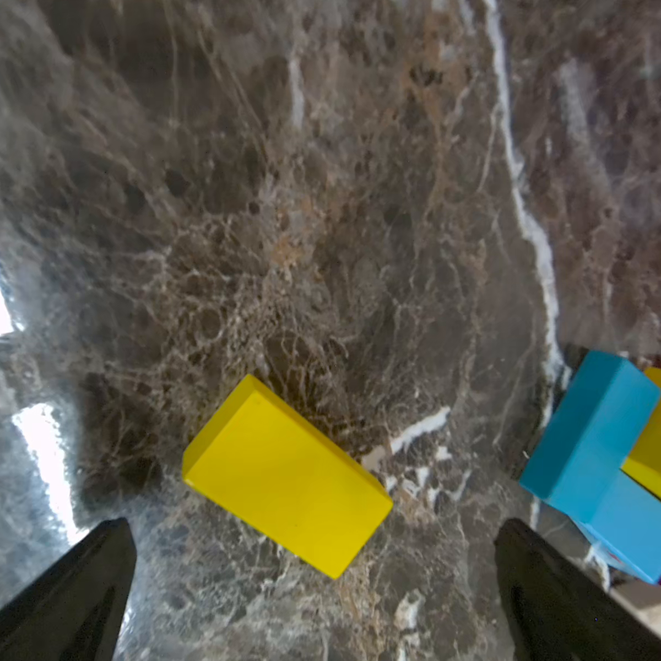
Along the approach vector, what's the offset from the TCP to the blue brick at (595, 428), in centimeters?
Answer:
4.8
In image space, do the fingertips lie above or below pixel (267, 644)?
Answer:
above
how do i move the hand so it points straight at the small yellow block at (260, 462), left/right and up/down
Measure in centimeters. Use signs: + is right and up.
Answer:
(-1.4, +1.1)
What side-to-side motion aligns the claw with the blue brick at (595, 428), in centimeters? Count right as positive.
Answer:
+10.9
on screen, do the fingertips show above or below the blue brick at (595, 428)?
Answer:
below
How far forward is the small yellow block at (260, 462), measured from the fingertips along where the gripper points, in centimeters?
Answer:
1.4
